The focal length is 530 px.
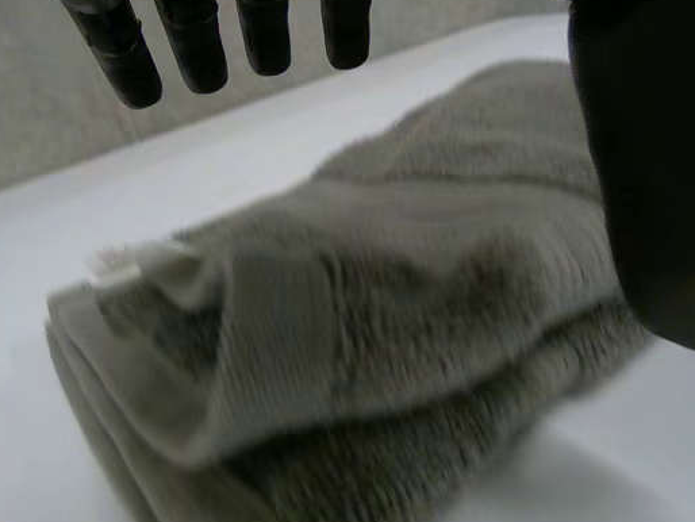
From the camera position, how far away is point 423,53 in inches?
30.71

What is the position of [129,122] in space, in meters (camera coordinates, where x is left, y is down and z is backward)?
(0.261, -0.166, -0.635)

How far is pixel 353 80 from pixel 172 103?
0.24 meters

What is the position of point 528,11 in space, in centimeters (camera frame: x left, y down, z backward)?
(-32.9, -45.5, -93.8)

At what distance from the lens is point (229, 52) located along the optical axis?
0.67 metres

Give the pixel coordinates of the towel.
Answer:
(376, 319)

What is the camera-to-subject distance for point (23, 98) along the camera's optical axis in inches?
22.45

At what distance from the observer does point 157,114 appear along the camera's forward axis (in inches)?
25.58

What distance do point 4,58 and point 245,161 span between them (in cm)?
28.9

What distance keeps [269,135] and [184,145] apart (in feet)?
0.32

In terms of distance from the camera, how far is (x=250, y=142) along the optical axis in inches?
21.80

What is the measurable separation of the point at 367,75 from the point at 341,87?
5.6 cm

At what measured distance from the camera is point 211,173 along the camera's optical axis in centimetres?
48.6

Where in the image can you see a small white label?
[119,263]

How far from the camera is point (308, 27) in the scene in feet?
2.37

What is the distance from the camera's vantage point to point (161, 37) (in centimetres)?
62.4
